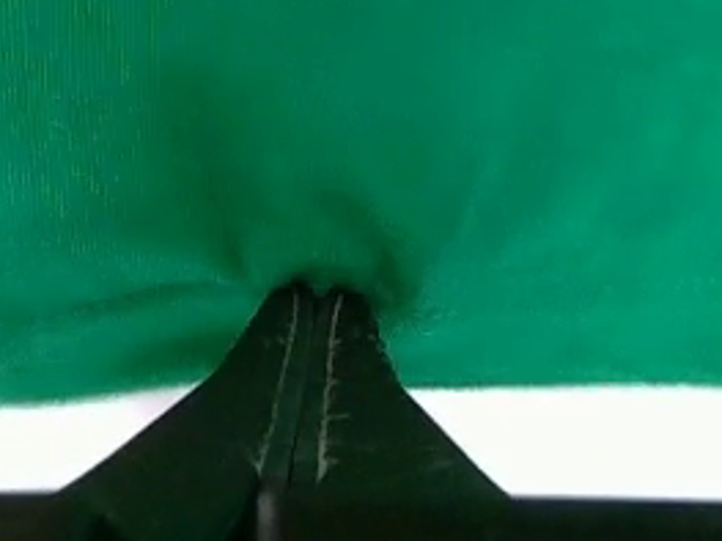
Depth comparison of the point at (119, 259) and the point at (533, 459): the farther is the point at (533, 459).
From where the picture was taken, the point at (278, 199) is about 0.128 m away.
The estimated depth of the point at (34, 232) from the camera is 0.126 m.
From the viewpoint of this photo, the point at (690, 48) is 0.122 m away.
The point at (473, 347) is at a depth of 0.151 m.
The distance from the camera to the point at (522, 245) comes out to 0.136 m.
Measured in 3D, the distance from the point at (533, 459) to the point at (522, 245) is 0.048 m.
